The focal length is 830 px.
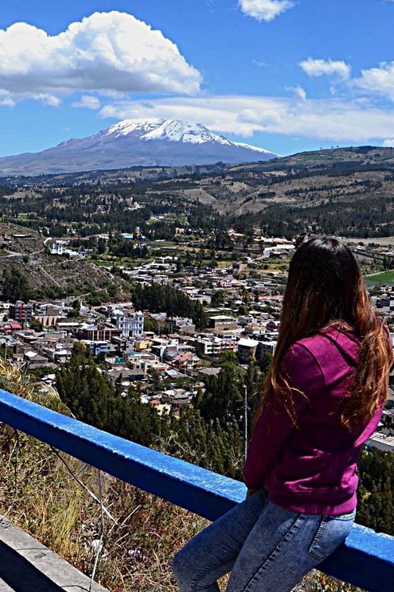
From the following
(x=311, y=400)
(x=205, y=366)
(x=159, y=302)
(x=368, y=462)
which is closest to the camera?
(x=311, y=400)

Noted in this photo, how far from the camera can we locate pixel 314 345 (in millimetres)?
1762

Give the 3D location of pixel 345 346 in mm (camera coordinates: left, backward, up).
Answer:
(-319, -1783, -107)

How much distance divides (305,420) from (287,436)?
6 cm

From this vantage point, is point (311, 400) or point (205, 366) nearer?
point (311, 400)

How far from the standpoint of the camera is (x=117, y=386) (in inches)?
774

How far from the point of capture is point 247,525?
1941mm

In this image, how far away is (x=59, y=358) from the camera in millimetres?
28172

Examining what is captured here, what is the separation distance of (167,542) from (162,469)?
1.11 m

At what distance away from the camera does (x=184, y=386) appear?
2944cm

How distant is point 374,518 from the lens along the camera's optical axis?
34.0 ft

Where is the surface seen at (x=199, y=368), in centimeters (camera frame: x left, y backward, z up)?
(-12, -3555, -309)

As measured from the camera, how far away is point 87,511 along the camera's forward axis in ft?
12.5

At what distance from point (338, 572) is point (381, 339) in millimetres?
521

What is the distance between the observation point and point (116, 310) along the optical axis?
2071 inches

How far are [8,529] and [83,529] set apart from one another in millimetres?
380

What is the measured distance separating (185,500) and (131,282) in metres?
65.6

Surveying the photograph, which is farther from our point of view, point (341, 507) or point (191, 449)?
point (191, 449)

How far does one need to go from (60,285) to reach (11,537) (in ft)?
193

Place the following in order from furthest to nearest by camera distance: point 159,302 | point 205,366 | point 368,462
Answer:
1. point 159,302
2. point 205,366
3. point 368,462

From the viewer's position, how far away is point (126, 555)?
3.24 meters

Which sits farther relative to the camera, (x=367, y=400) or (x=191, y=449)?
(x=191, y=449)

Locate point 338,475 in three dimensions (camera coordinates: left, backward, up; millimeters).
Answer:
(-300, -1783, -380)
